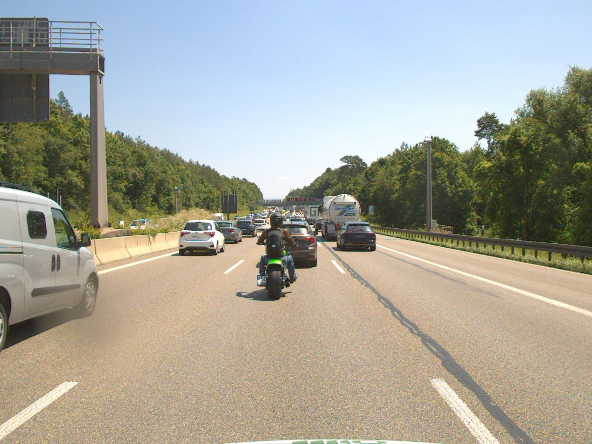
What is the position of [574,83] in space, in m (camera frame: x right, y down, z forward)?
(20.43, -9.73, 43.45)

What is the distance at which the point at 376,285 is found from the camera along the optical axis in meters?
14.4

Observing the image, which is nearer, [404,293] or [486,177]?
[404,293]

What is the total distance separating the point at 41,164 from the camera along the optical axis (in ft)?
257

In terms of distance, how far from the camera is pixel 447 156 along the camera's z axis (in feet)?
258

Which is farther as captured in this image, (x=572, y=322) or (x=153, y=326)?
(x=572, y=322)

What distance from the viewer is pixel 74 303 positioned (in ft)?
28.9

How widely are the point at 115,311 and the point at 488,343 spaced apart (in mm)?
5950

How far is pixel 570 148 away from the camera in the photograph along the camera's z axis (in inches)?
1620

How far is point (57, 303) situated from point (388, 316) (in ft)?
16.4

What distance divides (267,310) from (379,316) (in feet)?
6.42

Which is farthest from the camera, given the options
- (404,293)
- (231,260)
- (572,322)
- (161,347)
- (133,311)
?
(231,260)

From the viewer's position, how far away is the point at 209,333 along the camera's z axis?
8.07m

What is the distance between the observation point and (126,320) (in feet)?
30.2

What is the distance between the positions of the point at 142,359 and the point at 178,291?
20.3 feet

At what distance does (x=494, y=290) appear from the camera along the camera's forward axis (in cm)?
1339

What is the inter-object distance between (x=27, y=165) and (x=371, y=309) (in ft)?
232

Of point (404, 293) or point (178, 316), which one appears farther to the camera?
point (404, 293)

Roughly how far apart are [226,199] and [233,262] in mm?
47230

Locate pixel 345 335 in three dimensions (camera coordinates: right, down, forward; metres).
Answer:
(0.66, 1.45, 8.00)

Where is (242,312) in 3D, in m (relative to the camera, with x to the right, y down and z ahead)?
(-0.89, 1.45, 10.04)

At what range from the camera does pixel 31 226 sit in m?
7.43

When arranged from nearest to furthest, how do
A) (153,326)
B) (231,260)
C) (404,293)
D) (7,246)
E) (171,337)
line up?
1. (7,246)
2. (171,337)
3. (153,326)
4. (404,293)
5. (231,260)
